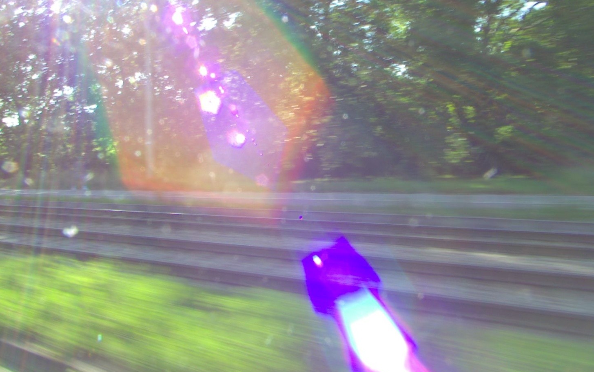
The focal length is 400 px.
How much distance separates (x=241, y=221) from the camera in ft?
33.1

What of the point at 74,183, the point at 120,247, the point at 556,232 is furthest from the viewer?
the point at 74,183

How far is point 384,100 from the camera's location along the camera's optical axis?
26.6m

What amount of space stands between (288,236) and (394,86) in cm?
1827

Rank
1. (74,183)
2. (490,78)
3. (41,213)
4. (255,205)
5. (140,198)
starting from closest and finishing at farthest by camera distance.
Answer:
(255,205)
(41,213)
(140,198)
(74,183)
(490,78)

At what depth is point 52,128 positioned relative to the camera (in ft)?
104

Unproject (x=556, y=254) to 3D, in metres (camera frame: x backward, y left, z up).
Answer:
(-6.13, -3.76, -0.94)

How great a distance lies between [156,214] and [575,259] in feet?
31.4

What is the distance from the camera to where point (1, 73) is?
85.9 ft

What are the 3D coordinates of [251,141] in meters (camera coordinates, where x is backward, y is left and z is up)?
(-26.09, 3.06, 2.79)

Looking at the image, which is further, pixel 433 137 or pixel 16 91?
pixel 16 91

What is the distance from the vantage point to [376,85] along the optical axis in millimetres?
21265

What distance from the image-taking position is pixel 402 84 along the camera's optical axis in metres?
24.4

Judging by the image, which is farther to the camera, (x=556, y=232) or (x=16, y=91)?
(x=16, y=91)

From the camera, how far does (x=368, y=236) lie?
23.8 ft

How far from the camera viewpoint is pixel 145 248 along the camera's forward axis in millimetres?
7163

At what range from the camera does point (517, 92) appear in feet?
73.8

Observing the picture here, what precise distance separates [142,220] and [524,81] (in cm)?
1922

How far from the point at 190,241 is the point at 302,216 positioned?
3.38 metres

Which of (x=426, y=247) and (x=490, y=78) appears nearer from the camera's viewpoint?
(x=426, y=247)

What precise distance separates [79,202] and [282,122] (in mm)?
12656

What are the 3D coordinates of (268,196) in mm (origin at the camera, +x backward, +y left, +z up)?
(-15185, 1114, -353)

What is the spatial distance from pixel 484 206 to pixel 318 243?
221 inches
